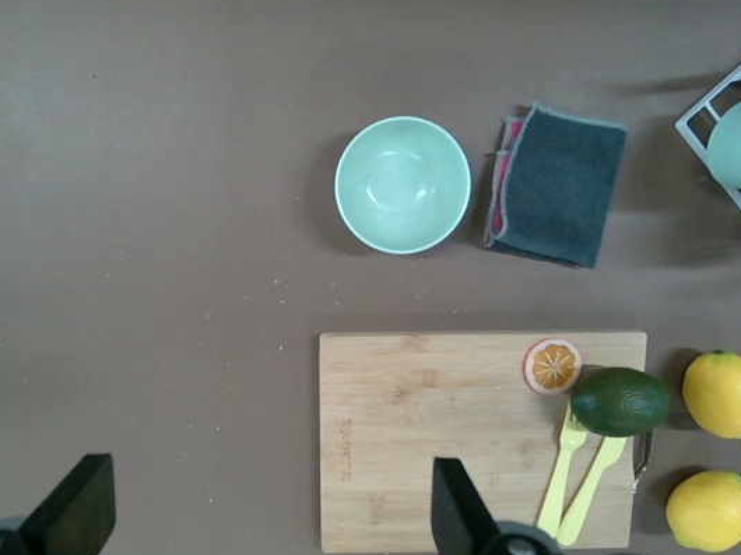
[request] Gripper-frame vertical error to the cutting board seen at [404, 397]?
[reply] down by 108mm
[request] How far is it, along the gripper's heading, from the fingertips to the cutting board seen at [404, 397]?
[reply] 368mm
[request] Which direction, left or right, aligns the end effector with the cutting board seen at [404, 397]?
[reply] right
